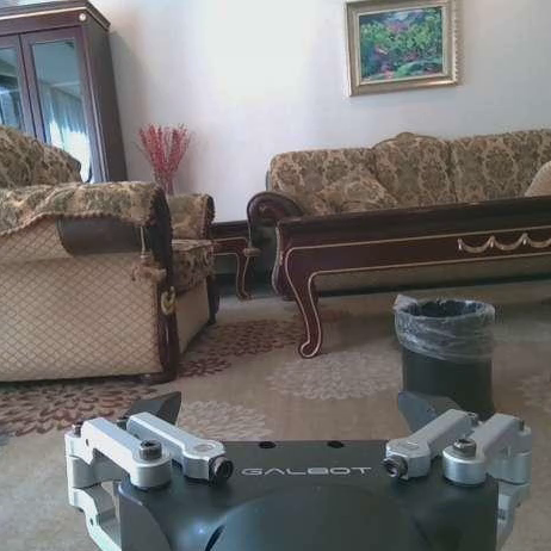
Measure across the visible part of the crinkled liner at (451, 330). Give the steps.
Physical span: about 21.6 cm
Edges: (396, 330), (491, 330)
Span in the image = 491 - 396 = 95 px
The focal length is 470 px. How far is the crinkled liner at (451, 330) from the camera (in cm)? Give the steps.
Depth = focal length * physical span / span in the image = 470 * 21.6 / 95 = 106.9 cm
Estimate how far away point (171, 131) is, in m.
3.594
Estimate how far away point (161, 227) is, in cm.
145.4
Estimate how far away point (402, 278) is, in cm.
268.6
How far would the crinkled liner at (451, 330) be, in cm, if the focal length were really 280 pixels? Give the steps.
Depth = focal length * physical span / span in the image = 280 * 21.6 / 95 = 63.7 cm
